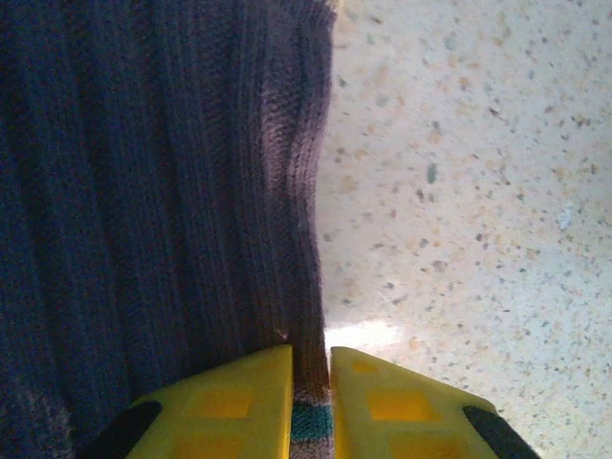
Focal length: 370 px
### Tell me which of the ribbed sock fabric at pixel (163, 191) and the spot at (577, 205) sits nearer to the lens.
The ribbed sock fabric at pixel (163, 191)

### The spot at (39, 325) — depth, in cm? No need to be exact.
Around 7 cm

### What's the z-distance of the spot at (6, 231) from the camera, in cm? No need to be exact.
Around 7 cm

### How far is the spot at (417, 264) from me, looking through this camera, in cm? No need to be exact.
Around 11 cm

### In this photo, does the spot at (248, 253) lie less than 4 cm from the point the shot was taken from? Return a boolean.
False

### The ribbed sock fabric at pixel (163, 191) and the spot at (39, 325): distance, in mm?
Around 34 mm

